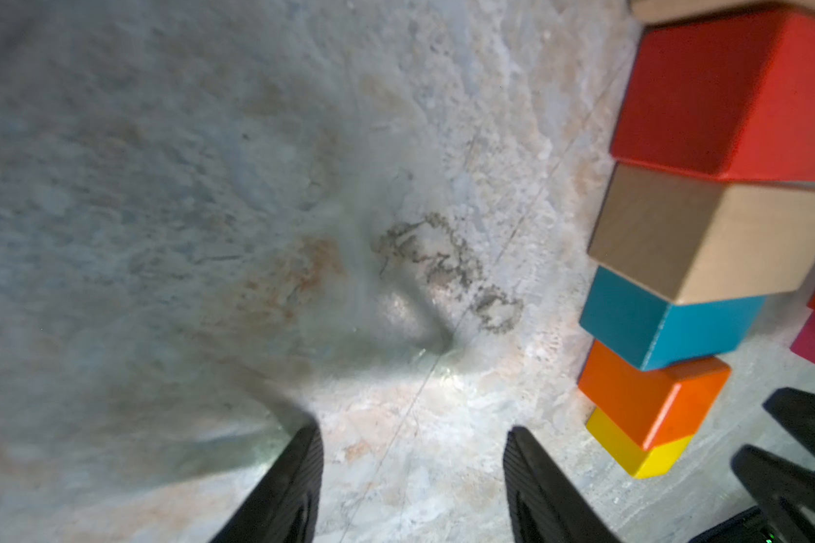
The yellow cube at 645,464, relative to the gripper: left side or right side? Right, no doubt.
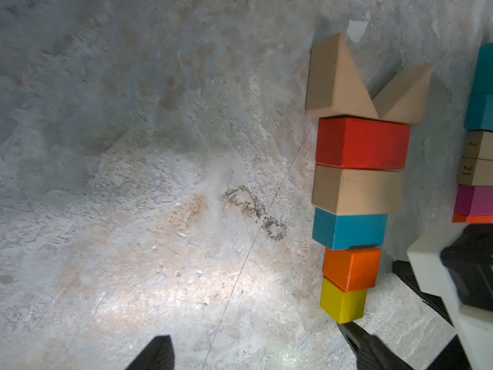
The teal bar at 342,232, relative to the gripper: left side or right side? Right, no doubt.
